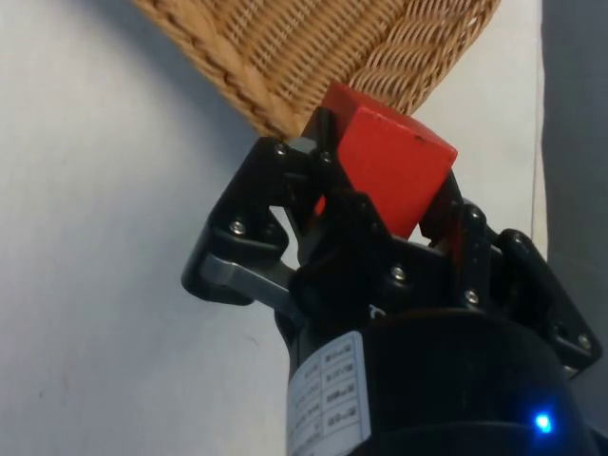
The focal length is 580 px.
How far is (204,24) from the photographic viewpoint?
334 mm

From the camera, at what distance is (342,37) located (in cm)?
39.3

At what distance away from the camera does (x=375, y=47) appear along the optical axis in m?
0.40

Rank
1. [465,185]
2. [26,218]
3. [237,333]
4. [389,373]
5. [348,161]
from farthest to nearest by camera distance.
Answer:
1. [465,185]
2. [237,333]
3. [26,218]
4. [348,161]
5. [389,373]

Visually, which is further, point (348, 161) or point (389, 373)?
point (348, 161)

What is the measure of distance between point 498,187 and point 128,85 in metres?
0.31

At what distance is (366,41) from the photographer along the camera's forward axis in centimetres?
40.1

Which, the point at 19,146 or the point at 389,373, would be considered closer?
the point at 389,373

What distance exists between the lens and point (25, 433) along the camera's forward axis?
390mm

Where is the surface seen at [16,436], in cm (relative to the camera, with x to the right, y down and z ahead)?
(-19.3, 13.2, 38.8)

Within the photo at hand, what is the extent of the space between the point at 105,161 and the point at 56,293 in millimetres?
91

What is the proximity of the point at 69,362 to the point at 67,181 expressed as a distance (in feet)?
0.40

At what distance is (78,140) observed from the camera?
1.176ft

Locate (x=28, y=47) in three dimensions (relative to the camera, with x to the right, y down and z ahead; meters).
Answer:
(-0.160, -0.110, 0.336)

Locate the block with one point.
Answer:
[391, 166]

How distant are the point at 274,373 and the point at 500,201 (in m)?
0.24

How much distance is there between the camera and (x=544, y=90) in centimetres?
48.2

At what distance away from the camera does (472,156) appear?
1.551 feet
